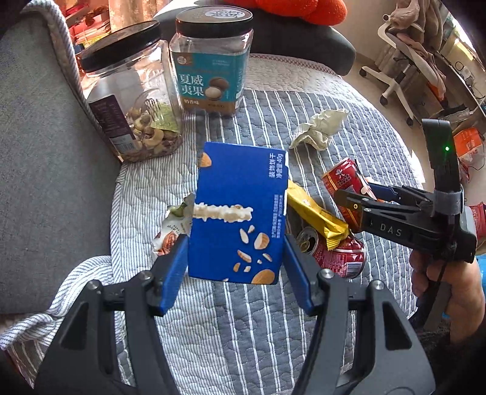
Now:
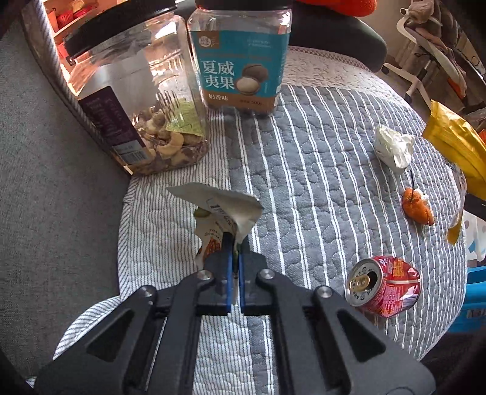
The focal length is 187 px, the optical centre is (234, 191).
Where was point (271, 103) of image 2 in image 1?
[233, 106]
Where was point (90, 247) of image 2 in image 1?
[92, 211]
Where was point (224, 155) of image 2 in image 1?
[194, 147]
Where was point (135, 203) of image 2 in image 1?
[125, 183]
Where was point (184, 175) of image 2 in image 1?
[163, 162]
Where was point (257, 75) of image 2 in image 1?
[220, 86]
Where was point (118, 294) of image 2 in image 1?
[109, 253]
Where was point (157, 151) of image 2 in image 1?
[143, 143]
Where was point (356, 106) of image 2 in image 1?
[312, 106]
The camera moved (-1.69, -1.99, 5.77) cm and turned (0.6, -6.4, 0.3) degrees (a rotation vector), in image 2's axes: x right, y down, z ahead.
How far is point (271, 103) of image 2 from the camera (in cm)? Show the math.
Match in image 1: (233, 106)
Lens distortion: too large to triangulate
Depth ≈ 19.1 cm
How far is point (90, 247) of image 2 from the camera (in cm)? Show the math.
Match in image 1: (92, 211)
Lens distortion: too large to triangulate
Depth ≈ 10.8 cm
